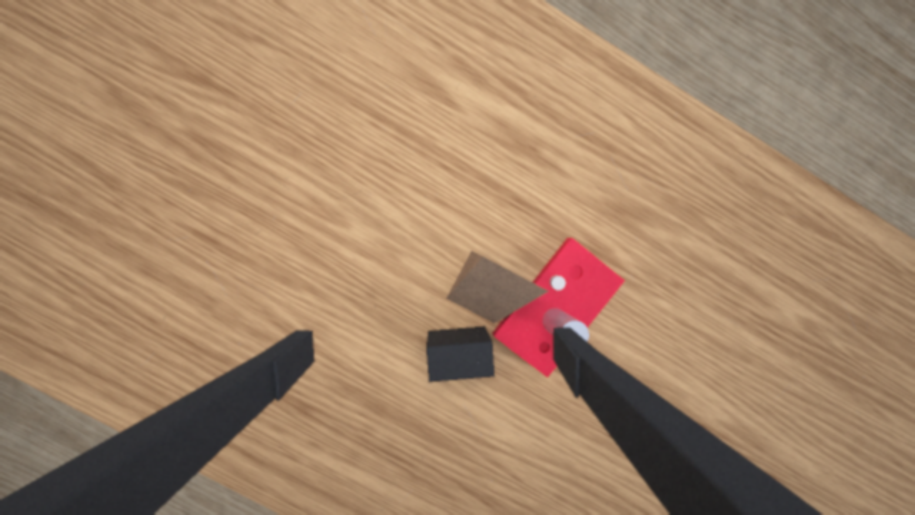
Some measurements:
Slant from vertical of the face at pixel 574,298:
90 deg
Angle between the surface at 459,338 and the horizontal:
89 deg
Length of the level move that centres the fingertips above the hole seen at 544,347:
133 mm
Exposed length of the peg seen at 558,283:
9 mm
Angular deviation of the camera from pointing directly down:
4 deg
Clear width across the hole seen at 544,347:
12 mm
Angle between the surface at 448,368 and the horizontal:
0 deg
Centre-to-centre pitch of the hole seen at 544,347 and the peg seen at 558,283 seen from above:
68 mm
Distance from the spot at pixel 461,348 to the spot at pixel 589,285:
150 mm
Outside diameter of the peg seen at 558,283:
13 mm
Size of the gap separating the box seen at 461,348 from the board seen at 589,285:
6 mm
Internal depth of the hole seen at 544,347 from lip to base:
8 mm
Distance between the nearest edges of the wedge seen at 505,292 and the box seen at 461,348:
6 mm
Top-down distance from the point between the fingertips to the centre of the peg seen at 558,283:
120 mm
